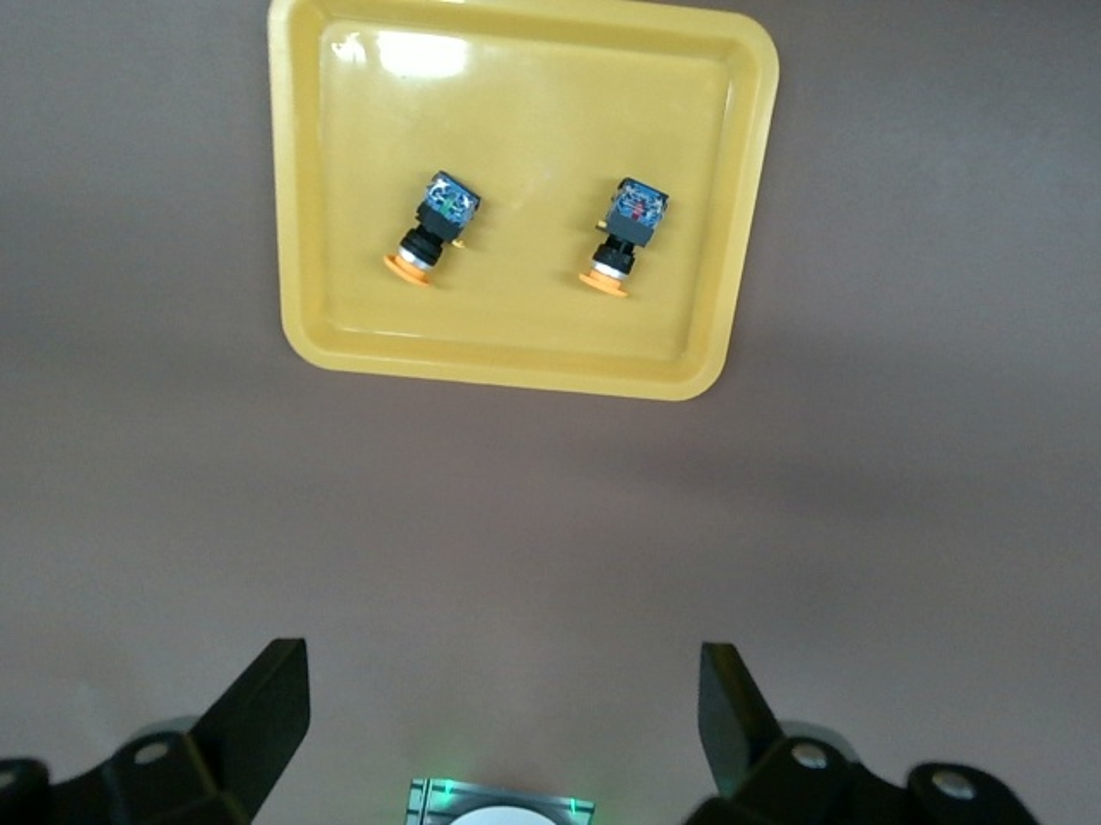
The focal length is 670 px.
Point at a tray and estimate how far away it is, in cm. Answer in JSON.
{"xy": [499, 370], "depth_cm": 50.8}
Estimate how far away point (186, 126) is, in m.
0.471
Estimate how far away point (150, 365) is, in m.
0.534
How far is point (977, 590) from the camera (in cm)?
60.2
